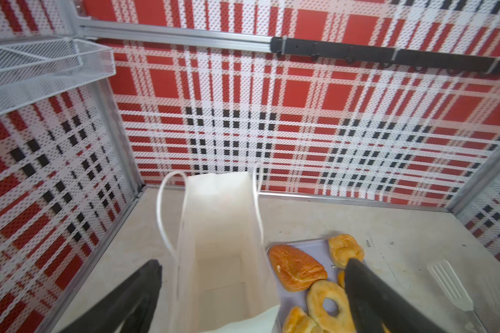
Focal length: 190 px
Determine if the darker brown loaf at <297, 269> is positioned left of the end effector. No.
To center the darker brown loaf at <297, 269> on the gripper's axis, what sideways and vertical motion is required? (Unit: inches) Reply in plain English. The in-plane displacement from the gripper axis to the darker brown loaf at <297, 269> amounts to 4.3 in right and 12.6 in down.
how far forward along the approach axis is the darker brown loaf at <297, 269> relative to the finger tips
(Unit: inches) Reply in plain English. Only counting the approach direction, the darker brown loaf at <297, 269> is forward of the fingertip plane by 9.0 in.
